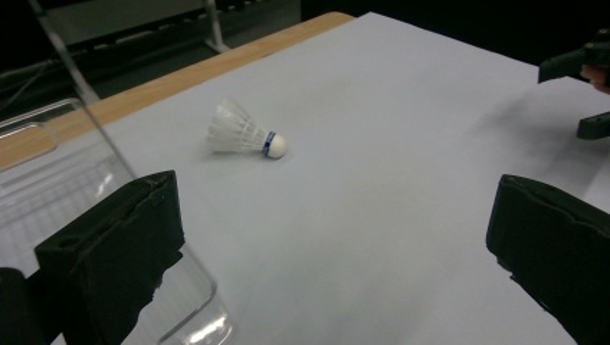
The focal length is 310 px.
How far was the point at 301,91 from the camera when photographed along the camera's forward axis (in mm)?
439

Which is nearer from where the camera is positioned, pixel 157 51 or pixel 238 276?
pixel 238 276

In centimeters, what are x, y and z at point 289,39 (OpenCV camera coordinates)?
(-2.9, -25.6, 59.9)

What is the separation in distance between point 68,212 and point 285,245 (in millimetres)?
212

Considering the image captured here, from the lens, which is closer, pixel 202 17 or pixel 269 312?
pixel 269 312

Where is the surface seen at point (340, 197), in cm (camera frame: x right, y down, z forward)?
(3.5, 2.5, 31.0)

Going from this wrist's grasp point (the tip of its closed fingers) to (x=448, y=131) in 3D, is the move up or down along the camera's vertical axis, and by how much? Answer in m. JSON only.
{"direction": "up", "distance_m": 0.058}

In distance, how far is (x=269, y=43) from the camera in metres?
0.587

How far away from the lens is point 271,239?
27.8cm

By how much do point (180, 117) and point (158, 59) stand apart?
1.652 m

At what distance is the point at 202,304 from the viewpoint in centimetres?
24.0

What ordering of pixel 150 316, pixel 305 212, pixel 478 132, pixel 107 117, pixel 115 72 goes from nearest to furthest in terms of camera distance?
pixel 150 316 < pixel 305 212 < pixel 478 132 < pixel 107 117 < pixel 115 72

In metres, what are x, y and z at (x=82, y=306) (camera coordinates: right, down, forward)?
(-0.040, 0.024, 0.056)

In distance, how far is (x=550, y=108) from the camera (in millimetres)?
411

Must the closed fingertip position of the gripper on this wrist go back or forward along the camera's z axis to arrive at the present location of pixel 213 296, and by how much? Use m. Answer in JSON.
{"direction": "forward", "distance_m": 0.126}

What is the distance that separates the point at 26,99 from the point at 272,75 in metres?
1.601

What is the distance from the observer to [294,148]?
0.358 meters

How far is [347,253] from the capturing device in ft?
0.881

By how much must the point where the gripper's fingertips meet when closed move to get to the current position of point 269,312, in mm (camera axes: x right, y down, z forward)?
(-36, 98, 121)

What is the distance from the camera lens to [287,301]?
24.1cm

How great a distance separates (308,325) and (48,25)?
1.652 metres

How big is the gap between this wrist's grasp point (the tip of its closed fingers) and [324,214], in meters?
0.185

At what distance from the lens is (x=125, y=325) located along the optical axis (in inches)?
2.56

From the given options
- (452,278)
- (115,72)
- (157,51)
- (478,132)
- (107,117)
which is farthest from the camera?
(157,51)

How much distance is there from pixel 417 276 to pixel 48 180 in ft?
1.230

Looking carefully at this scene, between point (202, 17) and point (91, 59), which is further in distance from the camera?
point (202, 17)

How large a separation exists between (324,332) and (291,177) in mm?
154
